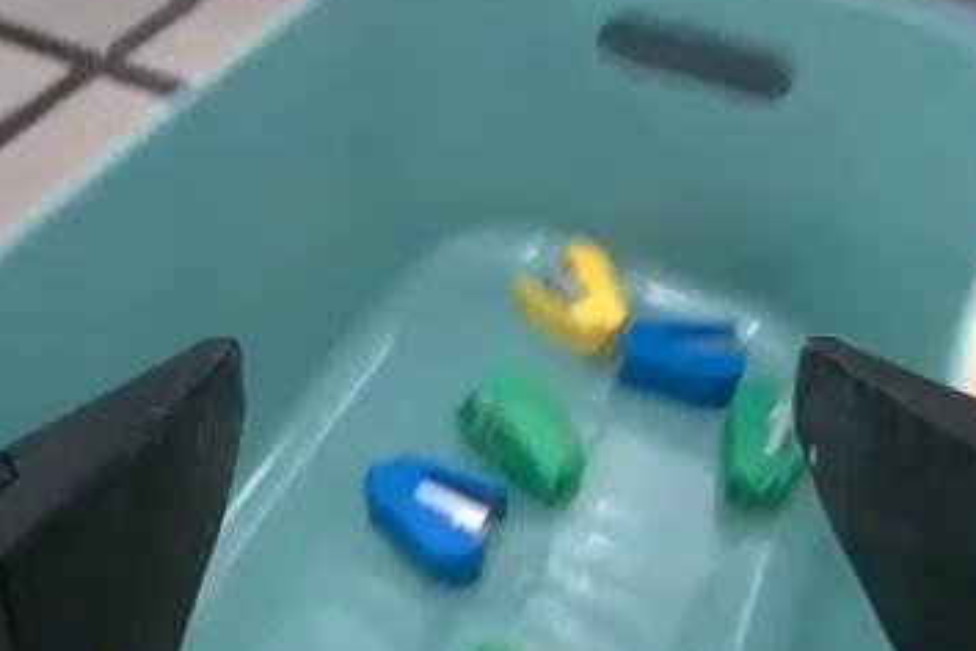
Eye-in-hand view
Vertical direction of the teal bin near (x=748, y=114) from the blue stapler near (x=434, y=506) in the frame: up
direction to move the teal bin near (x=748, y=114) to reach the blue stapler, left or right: left
